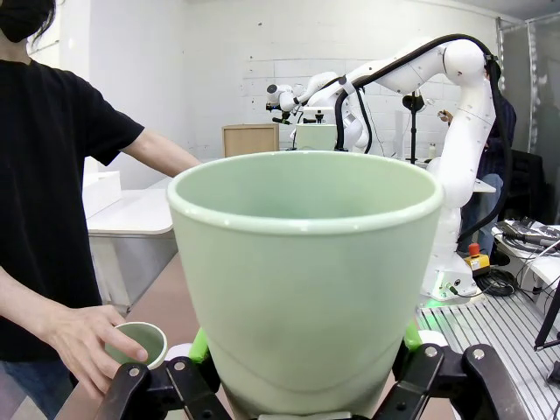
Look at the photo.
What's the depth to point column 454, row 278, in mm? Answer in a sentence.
The distance from the camera to point column 454, row 278 is 834 mm.
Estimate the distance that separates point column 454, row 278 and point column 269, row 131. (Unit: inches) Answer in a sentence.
Between point column 454, row 278 and point column 269, row 131, the distance is 67.8 in.
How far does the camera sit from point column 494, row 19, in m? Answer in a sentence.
From the lens, point column 494, row 19 is about 2.776 m away.
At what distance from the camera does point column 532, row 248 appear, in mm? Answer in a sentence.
Point column 532, row 248 has a depth from the camera of 858 mm.
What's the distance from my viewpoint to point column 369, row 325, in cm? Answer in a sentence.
Point column 369, row 325 is at a depth of 7.0 cm.
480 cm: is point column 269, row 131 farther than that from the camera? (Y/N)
N
